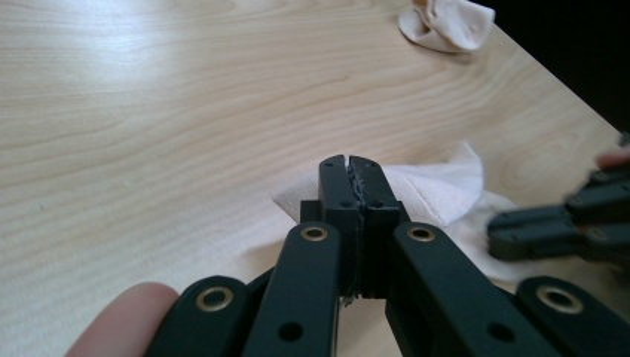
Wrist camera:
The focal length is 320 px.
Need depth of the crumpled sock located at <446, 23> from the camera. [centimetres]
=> About 30.7 centimetres.
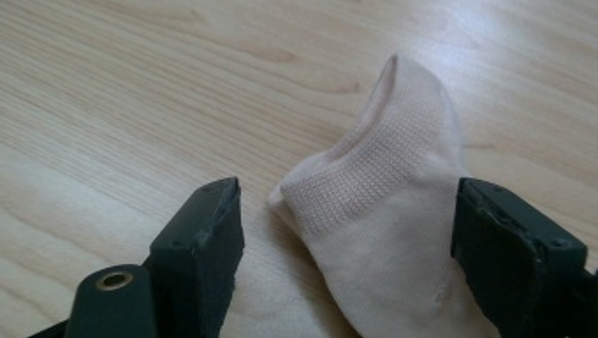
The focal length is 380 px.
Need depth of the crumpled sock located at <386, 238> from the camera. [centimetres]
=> About 10.9 centimetres.
